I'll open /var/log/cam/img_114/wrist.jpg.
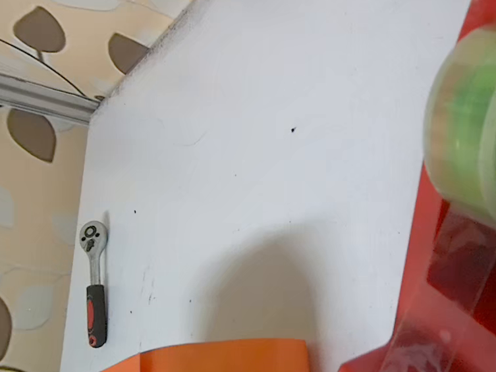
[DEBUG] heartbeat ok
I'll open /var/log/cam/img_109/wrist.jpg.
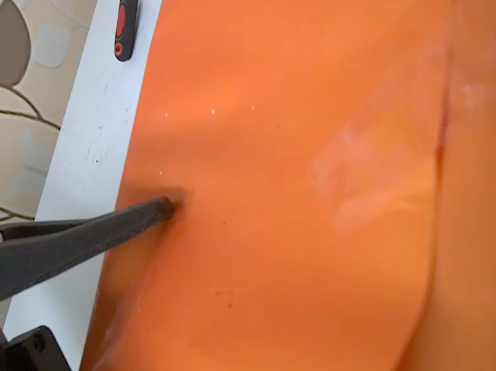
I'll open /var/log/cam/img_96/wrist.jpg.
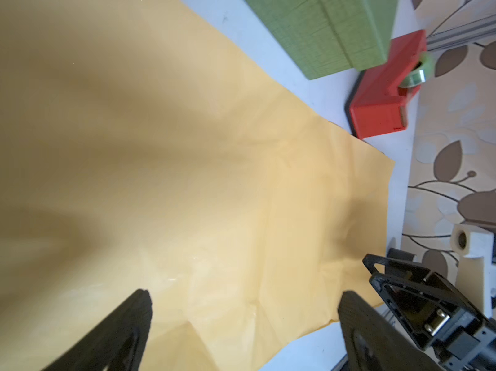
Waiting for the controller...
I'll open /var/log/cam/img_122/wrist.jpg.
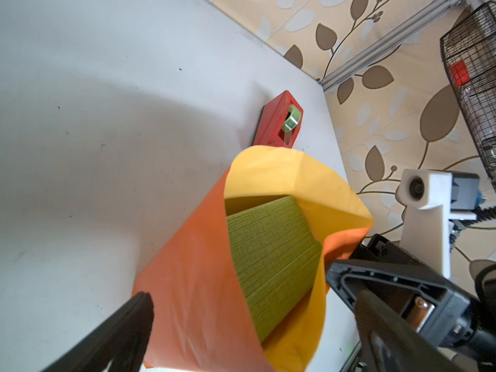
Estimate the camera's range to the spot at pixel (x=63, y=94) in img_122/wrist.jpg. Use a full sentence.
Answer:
Along the camera's viewing axis, the spot at pixel (x=63, y=94) in img_122/wrist.jpg is 21.5 cm out.
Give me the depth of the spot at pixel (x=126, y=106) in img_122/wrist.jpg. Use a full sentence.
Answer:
The spot at pixel (x=126, y=106) in img_122/wrist.jpg is at a depth of 25.4 cm.
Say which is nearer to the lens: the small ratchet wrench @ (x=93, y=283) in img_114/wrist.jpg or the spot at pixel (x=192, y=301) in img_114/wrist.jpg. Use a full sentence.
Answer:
Comparing how far the small ratchet wrench @ (x=93, y=283) in img_114/wrist.jpg and the spot at pixel (x=192, y=301) in img_114/wrist.jpg are from the camera, the nearer is the spot at pixel (x=192, y=301) in img_114/wrist.jpg.
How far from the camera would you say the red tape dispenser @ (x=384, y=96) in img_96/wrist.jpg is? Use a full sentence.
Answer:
The red tape dispenser @ (x=384, y=96) in img_96/wrist.jpg appears at a camera distance of 27.0 cm.
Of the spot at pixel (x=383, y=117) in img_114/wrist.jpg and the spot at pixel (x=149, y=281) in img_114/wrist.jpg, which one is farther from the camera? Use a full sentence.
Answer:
Of the spot at pixel (x=149, y=281) in img_114/wrist.jpg and the spot at pixel (x=383, y=117) in img_114/wrist.jpg, the more distant from the viewpoint is the spot at pixel (x=149, y=281) in img_114/wrist.jpg.
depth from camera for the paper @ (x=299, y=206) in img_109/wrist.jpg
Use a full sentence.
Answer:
In camera coordinates, the paper @ (x=299, y=206) in img_109/wrist.jpg has a depth of 8.1 cm.
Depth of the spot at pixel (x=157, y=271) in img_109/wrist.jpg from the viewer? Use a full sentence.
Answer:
Judging by eye, the spot at pixel (x=157, y=271) in img_109/wrist.jpg is 11.0 cm from the camera.
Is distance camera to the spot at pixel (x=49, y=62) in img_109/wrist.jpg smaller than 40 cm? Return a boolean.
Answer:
False
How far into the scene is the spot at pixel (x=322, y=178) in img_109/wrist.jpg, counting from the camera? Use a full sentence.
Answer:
From where the picture was taken, the spot at pixel (x=322, y=178) in img_109/wrist.jpg is about 8.0 cm away.
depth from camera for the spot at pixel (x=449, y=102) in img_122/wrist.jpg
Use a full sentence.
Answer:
The scene depth at the spot at pixel (x=449, y=102) in img_122/wrist.jpg is 54.4 cm.
